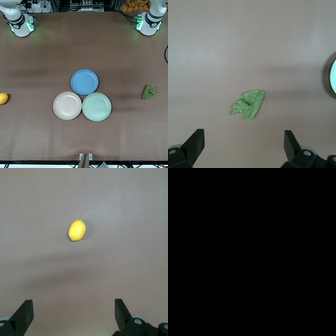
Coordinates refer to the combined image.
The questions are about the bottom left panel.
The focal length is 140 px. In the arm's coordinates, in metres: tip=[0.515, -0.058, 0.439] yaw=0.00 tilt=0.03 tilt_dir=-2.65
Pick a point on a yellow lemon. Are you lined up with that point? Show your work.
Yellow lemon: at (77, 230)
Where the gripper would land: (83, 250)
Error right in the image ≈ -0.019 m
Error up in the image ≈ 0.085 m
Image right, in the arm's axes = (cos(yaw), sin(yaw)) = (cos(0.00), sin(0.00)) = (1.000, 0.000)
Image up, in the arm's axes = (-sin(yaw), cos(yaw)) = (0.000, 1.000)
Move = error right · image right + error up · image up = -0.019 · (1.000, 0.000) + 0.085 · (0.000, 1.000) = (-0.019, 0.085) m
Goal = tip + move = (0.515, -0.058) + (-0.019, 0.085) = (0.496, 0.027) m
Distance to move = √((-0.019)² + 0.085²) = 0.087 m
Lined up (within 0.02 m)? 0.087 ≥ 0.02, so no
